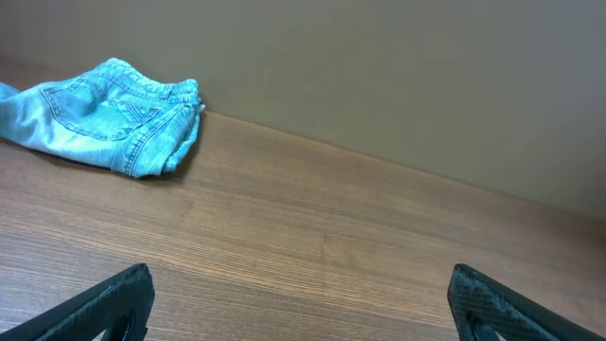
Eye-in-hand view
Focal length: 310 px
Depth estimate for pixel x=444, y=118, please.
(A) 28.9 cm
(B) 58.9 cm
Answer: (B) 58.9 cm
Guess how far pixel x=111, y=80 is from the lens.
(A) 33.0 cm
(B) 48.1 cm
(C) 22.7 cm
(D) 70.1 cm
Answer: (B) 48.1 cm
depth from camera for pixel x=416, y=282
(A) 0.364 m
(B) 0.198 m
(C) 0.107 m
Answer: (A) 0.364 m
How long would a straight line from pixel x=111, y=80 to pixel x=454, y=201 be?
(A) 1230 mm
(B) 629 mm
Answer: (B) 629 mm
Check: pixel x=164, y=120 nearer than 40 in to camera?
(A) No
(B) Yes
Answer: (B) Yes
